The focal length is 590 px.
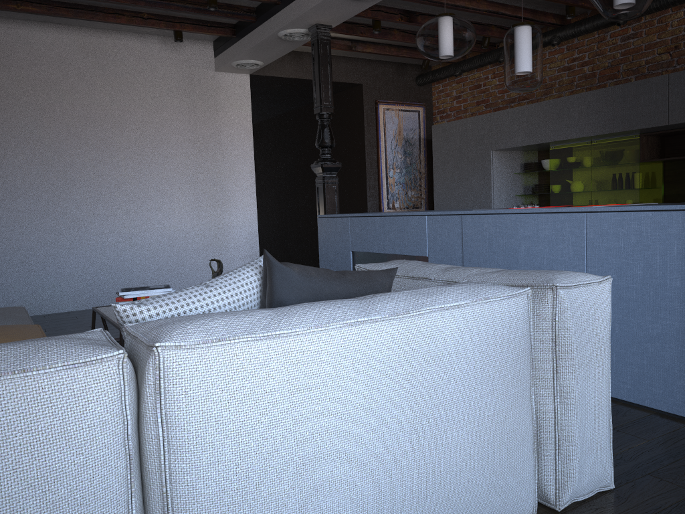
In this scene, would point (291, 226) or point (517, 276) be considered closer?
point (517, 276)

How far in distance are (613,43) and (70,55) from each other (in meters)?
5.19

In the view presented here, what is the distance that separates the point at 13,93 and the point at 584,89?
5.49 meters

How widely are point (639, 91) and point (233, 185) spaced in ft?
13.3

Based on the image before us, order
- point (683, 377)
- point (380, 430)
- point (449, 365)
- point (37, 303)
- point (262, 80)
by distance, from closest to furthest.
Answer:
point (380, 430)
point (449, 365)
point (683, 377)
point (37, 303)
point (262, 80)

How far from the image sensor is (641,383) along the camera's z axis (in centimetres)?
246

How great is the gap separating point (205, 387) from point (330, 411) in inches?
10.9

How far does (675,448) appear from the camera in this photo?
207 cm

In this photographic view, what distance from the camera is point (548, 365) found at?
1661 mm

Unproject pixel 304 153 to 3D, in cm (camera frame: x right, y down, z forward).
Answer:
(-57, -160, 885)

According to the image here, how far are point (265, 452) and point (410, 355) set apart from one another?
402mm

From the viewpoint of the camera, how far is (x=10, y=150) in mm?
5450

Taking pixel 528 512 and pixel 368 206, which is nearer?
pixel 528 512

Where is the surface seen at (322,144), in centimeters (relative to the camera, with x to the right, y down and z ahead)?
(-16, -97, 494)

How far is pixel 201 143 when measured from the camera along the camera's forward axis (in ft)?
20.9

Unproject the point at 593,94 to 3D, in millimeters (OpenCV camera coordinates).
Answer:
(2160, -1437, 5114)

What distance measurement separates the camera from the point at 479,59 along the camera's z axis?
6796 millimetres

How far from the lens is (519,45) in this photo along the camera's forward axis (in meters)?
3.02

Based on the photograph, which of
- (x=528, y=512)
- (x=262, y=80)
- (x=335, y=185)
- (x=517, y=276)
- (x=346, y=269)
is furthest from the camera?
(x=262, y=80)

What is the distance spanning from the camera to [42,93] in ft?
18.2

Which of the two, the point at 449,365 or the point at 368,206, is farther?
the point at 368,206

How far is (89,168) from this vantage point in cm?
580

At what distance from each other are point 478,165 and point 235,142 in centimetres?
267
